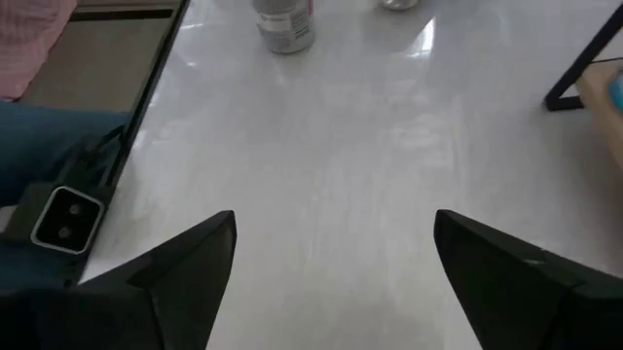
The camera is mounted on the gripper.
<question>Please report the distance between the lens and the spot at pixel <238, 267>. Use millimetres.</question>
<answer>It's about 235 mm away.</answer>
<question>The spot at pixel <214, 67> is how far from the camera, in millimetres?</question>
<answer>It's roughly 327 mm from the lens.</answer>
<question>Where along the depth axis is the spot at pixel <462, 120>, counting from the camera, in millimetres?</question>
<answer>The camera is 262 mm from the spot at pixel <462, 120>.</answer>
<question>Does the gap between the lens and the spot at pixel <101, 18> exceed 1000 mm?</question>
<answer>Yep</answer>
